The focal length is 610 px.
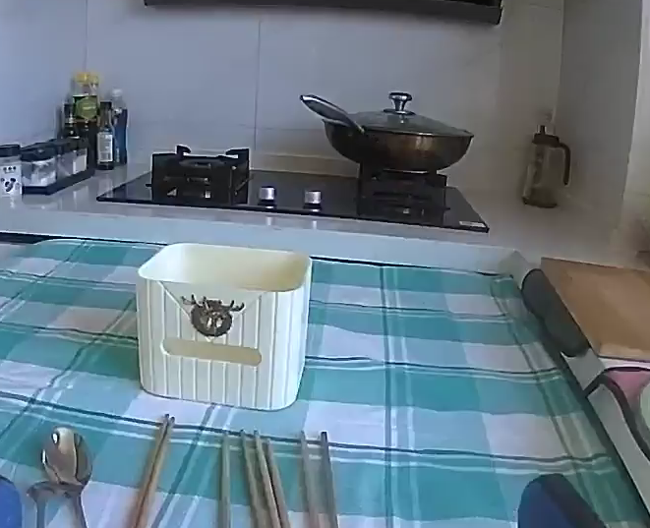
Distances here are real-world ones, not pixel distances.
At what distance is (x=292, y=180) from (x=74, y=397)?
36.95 inches

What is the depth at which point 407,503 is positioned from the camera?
459 millimetres

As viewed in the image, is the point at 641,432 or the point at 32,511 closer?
the point at 32,511

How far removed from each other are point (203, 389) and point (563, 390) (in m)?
0.40

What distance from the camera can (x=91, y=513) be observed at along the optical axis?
0.41m

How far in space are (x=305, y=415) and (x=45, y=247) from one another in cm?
67.0

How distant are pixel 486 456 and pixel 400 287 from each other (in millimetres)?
439

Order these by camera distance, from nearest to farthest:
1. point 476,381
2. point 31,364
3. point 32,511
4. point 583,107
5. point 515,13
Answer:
1. point 32,511
2. point 31,364
3. point 476,381
4. point 583,107
5. point 515,13

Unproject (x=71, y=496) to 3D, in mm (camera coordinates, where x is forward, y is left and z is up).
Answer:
(420, 197, -182)

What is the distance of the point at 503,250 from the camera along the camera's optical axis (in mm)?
1001

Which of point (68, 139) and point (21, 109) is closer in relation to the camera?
point (21, 109)

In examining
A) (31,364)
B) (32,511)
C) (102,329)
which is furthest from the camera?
(102,329)

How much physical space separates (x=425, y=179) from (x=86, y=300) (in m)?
0.73

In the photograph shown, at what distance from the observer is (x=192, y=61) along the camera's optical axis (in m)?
1.51

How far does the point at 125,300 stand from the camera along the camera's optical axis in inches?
32.02

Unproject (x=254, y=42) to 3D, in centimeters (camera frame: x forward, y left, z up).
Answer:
(149.0, 17.5, 57.6)

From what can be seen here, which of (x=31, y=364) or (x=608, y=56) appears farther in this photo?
(x=608, y=56)

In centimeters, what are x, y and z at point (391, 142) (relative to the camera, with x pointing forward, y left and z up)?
(114.7, -13.1, 23.5)

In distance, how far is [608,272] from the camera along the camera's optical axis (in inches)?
33.25

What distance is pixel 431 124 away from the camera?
123.5 cm

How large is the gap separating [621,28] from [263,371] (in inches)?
39.36

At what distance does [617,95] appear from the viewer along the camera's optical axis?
1.09 m

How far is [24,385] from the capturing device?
1.858 ft
